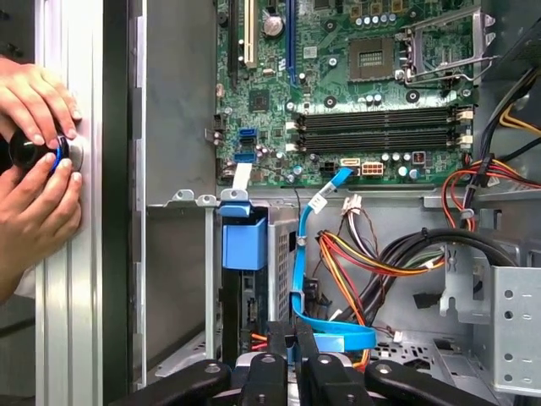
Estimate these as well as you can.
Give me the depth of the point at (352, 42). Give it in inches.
Depth: 12.5in.

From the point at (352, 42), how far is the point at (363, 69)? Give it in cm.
My estimate is 3.0cm.

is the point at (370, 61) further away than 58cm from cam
no

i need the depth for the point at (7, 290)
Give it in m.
The depth is 0.450m.

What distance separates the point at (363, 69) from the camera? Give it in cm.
31.4cm from the camera.

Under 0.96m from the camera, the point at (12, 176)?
yes

